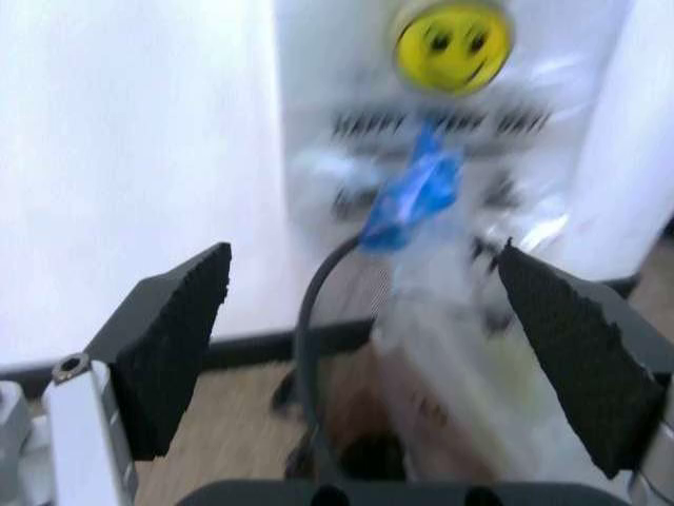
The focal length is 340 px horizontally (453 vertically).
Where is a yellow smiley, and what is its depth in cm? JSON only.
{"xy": [455, 46], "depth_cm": 30.9}
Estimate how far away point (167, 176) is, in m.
0.350
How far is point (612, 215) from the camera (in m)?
0.537
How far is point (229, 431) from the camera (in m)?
0.460
